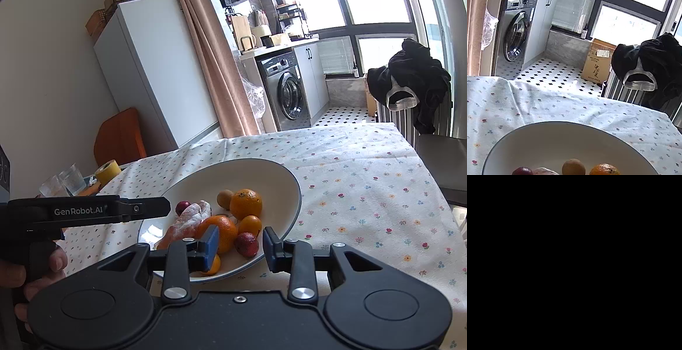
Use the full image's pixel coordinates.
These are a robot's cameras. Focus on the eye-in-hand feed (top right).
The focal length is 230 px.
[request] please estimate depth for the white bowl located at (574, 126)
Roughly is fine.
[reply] 12 inches.
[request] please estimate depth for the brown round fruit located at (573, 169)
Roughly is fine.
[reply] 10 inches.
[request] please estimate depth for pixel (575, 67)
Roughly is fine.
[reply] 114 inches.
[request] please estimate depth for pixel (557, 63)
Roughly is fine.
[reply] 113 inches.
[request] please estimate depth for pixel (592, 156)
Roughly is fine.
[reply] 11 inches.
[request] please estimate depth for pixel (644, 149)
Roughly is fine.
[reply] 14 inches.
